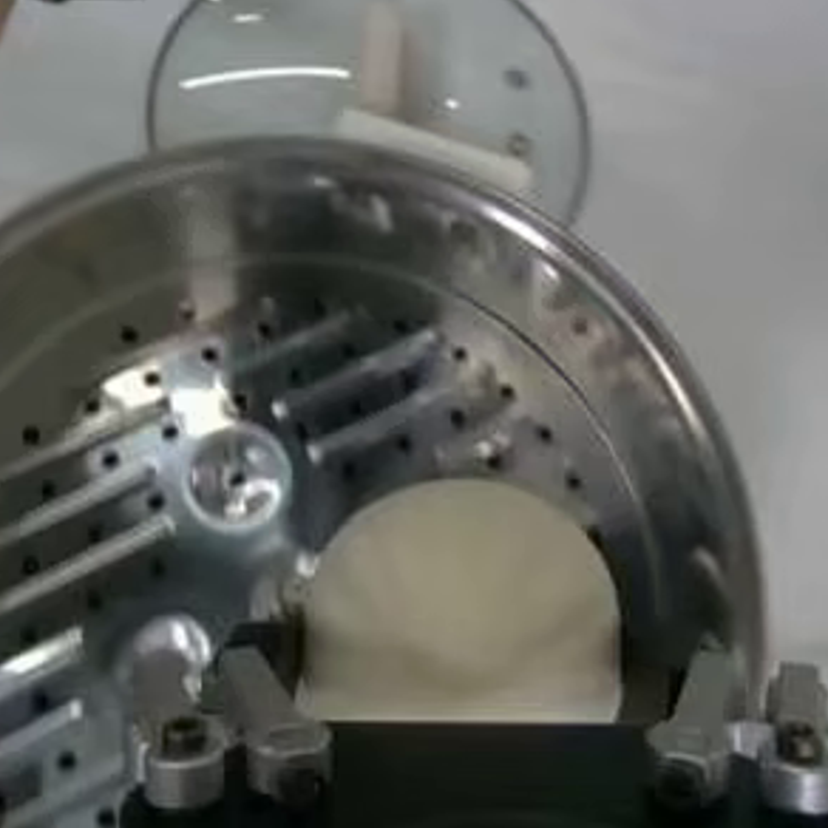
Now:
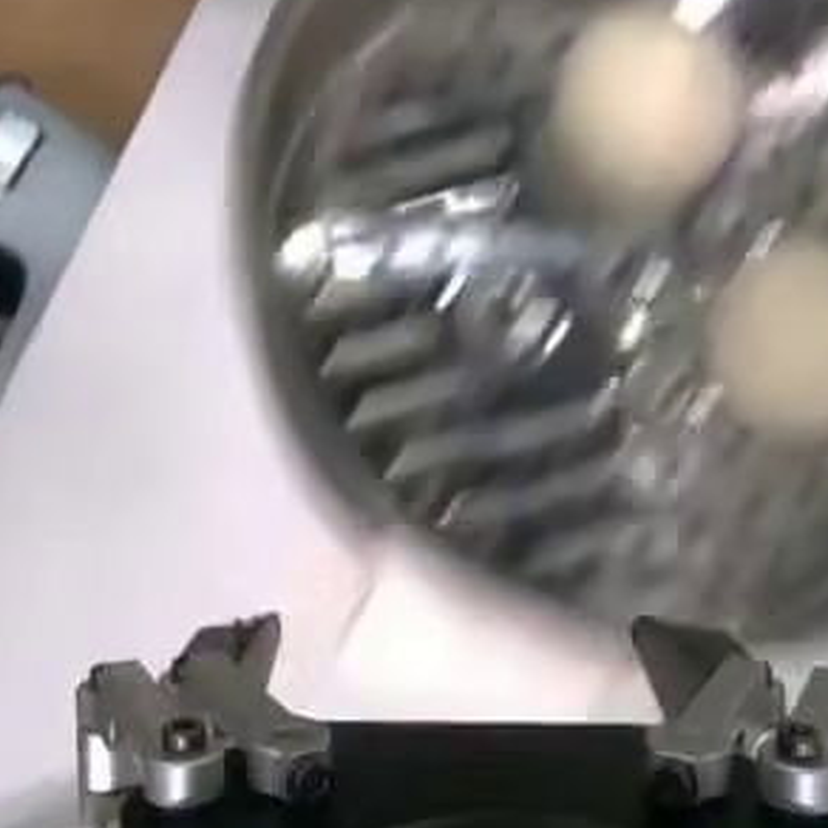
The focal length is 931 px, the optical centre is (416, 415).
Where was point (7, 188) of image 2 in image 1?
out of view
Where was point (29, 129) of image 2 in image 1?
out of view
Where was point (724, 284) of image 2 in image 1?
hidden
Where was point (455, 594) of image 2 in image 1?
out of view
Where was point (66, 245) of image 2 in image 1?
out of view
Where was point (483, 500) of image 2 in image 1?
out of view
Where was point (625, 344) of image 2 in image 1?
hidden
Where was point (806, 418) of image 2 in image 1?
hidden
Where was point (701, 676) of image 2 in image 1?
on the gripper
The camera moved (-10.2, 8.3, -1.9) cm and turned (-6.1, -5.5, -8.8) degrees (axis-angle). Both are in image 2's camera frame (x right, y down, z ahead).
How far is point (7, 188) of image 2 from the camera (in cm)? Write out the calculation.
Match in image 1: out of view, so can't triangulate
Depth by eye ~ 106.9 cm
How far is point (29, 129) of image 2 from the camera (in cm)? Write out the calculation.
Match in image 1: out of view, so can't triangulate
Depth by eye ~ 109.7 cm
